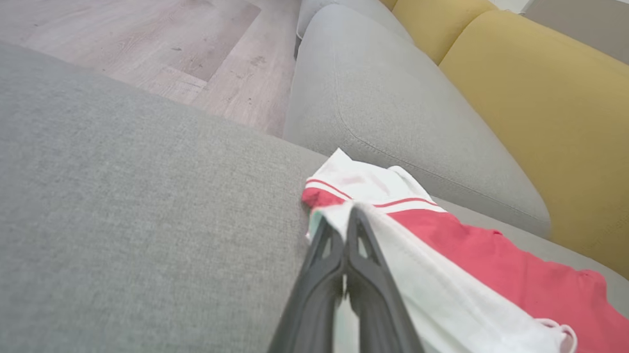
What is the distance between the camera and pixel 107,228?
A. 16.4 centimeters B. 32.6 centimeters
A.
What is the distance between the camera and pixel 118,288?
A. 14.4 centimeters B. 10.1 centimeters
A.
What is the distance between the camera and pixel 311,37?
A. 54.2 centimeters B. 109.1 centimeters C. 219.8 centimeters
B.
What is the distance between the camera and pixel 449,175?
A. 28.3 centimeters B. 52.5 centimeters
B.
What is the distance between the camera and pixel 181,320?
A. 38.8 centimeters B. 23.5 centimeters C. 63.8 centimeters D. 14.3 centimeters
D.
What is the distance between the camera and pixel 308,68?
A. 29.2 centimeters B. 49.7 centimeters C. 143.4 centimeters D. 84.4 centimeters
D.
